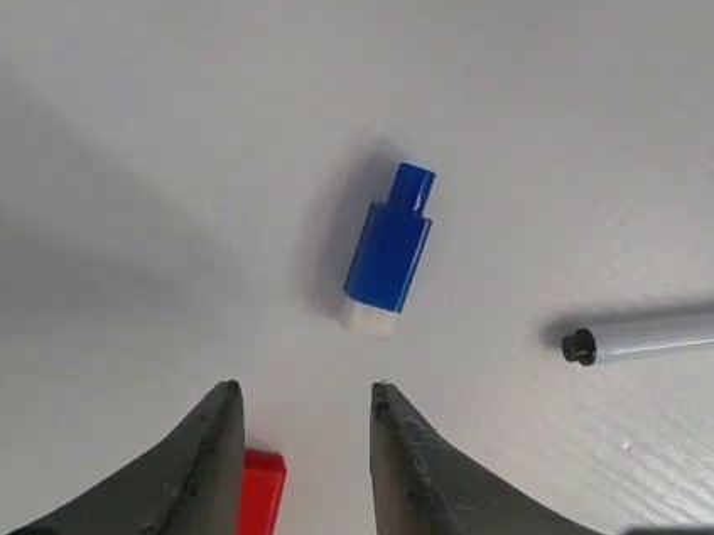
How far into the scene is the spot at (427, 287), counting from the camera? 180 millimetres
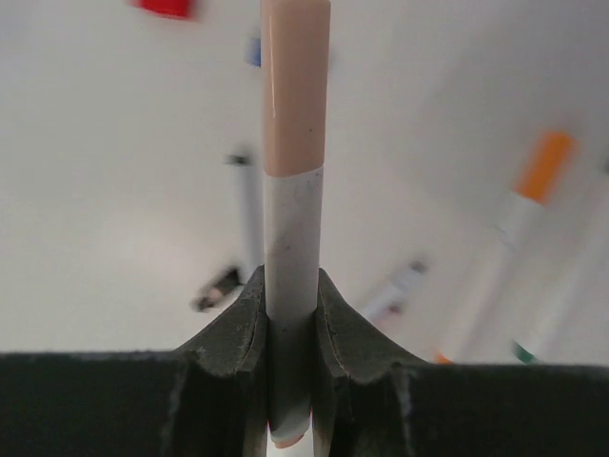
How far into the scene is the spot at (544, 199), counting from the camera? 186 millimetres
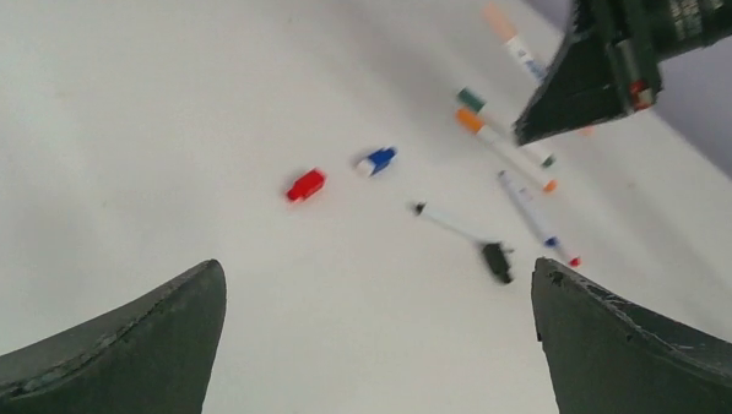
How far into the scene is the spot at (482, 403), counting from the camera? 332 millimetres
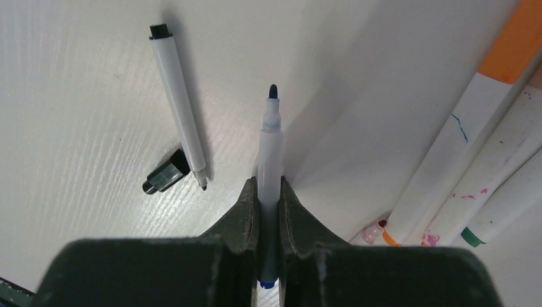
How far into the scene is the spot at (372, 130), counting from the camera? 124 millimetres
